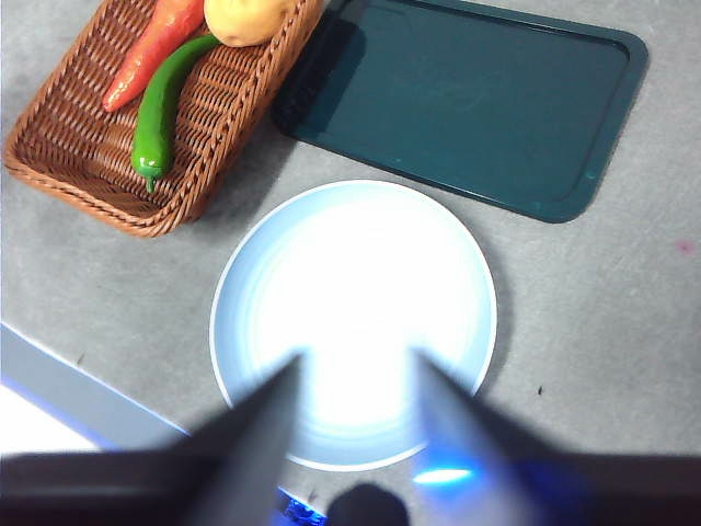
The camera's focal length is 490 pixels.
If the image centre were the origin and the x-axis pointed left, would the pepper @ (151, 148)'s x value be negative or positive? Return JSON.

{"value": "positive"}

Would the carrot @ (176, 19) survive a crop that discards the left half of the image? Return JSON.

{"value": "no"}

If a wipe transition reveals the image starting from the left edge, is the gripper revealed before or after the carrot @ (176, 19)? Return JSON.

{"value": "after"}

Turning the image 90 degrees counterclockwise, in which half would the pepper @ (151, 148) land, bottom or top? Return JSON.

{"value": "bottom"}

